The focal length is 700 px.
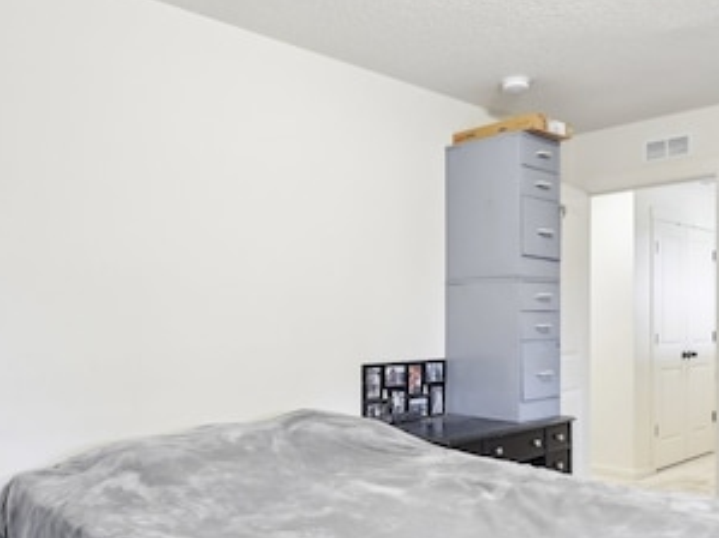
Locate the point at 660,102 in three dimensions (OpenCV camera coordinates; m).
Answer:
(1.64, -0.90, 3.94)

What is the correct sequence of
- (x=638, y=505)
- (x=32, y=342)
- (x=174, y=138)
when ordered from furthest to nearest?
(x=174, y=138) > (x=32, y=342) > (x=638, y=505)

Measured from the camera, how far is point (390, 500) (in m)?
1.98

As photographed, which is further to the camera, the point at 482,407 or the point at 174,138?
the point at 482,407

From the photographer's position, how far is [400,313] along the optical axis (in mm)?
3503

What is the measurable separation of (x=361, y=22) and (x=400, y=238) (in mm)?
1076

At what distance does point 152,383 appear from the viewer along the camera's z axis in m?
2.58

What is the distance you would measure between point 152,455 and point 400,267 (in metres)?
1.71

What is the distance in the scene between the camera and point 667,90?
373cm

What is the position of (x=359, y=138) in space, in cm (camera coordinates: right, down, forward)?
(0, -61, 340)

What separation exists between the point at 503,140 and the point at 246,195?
1.37m

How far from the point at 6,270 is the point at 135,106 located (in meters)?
0.77

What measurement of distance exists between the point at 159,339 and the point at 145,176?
2.01 feet

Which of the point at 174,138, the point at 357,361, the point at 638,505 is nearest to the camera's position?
the point at 638,505

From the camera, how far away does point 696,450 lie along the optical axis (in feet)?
19.4

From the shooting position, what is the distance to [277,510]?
74.7 inches

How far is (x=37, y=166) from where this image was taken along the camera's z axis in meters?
2.37

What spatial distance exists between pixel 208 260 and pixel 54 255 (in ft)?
1.94

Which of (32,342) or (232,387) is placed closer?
(32,342)

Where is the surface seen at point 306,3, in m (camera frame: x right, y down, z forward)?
(-0.20, -0.99, 2.73)

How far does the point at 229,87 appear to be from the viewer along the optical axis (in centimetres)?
291

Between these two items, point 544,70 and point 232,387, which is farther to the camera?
point 544,70

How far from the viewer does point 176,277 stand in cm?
269
